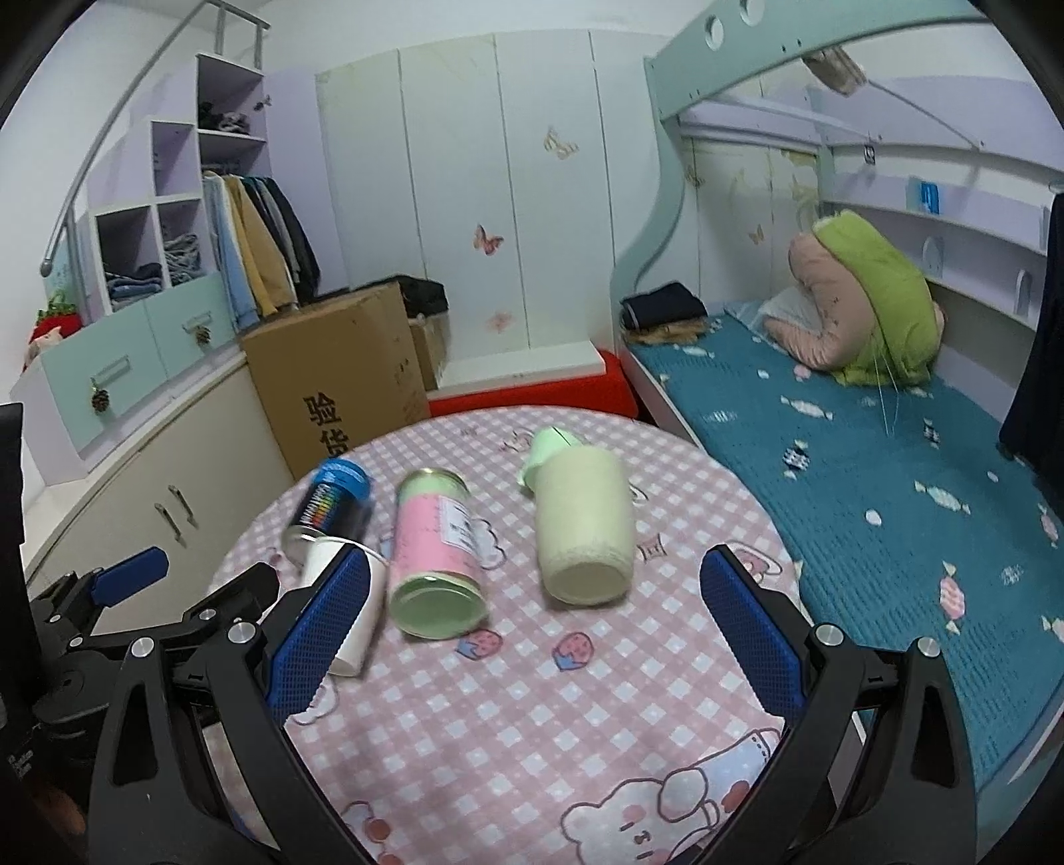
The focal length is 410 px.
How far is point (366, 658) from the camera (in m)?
0.254
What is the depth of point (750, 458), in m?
0.840
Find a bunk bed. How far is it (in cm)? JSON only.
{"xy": [864, 412], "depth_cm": 89.8}
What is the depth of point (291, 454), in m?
1.159
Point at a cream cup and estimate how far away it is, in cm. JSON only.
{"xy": [585, 532], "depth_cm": 25.6}
